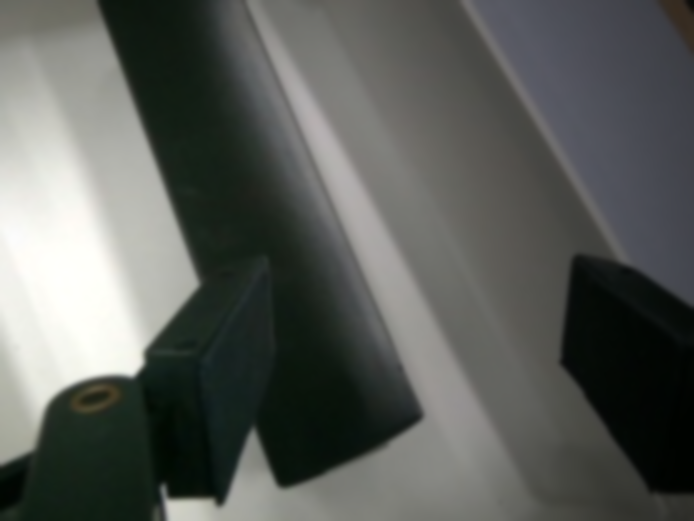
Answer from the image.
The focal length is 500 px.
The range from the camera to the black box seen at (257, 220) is 16 centimeters.
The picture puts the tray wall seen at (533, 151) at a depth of 18 centimeters.
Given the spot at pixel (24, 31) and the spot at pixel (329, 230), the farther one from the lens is the spot at pixel (24, 31).
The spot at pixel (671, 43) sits 33 centimeters from the camera.
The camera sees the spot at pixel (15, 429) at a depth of 18 centimeters.
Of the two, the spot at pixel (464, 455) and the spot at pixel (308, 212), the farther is the spot at pixel (464, 455).
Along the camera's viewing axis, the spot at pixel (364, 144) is 24 centimeters out.
